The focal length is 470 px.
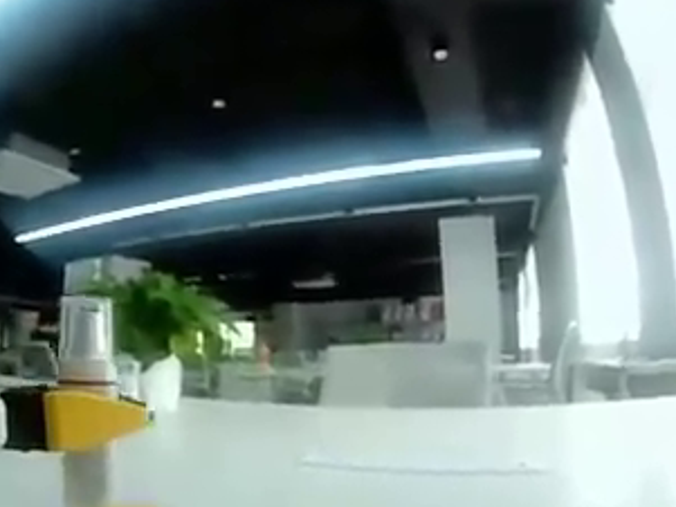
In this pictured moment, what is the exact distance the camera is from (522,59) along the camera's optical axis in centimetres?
298.5

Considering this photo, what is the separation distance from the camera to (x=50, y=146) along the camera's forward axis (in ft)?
11.123

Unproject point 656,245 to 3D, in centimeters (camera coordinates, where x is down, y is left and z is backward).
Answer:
(-7.3, -158.3, -196.3)

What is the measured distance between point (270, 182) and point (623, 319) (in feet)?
10.450

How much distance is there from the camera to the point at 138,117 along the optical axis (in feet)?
10.774

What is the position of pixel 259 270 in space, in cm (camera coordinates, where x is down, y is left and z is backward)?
(20.1, 93.5, -564.9)

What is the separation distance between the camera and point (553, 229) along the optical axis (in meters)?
4.568

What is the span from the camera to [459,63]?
3.010 m

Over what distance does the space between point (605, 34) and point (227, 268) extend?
15.337ft

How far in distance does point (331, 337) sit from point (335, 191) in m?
1.698

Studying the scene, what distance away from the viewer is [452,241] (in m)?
5.628

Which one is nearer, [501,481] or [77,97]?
[501,481]

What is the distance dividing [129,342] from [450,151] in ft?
11.875

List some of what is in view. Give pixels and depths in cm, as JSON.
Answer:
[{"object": "bottle", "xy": [86, 355], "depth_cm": 20.1}]

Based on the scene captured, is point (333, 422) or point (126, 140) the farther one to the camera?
point (126, 140)

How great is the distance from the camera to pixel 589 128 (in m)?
3.145

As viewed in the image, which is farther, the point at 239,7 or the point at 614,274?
the point at 614,274

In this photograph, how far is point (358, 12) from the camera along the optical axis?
8.488 ft
